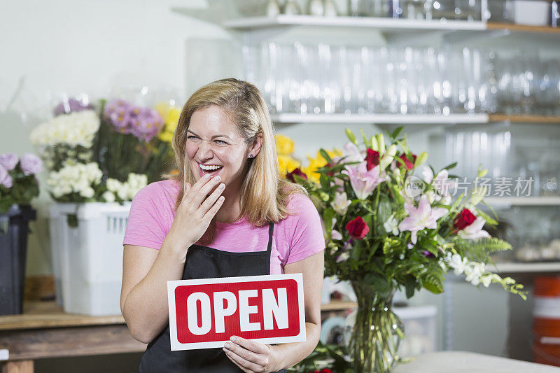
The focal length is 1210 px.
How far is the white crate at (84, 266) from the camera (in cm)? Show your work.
Edges: (89, 202), (89, 315)
True size ≈ 35.0 cm
Size in the image = 315 - 202 = 113 px
Distance = focal length × true size / size in the image = 1210 × 35.0 / 113 = 374.8 cm
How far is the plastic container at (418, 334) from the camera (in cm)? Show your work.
Edges: (414, 306), (414, 356)
True size ≈ 19.8 cm
Size in the image = 356 - 306 = 50 px
Distance = focal length × true size / size in the image = 1210 × 19.8 / 50 = 479.2 cm
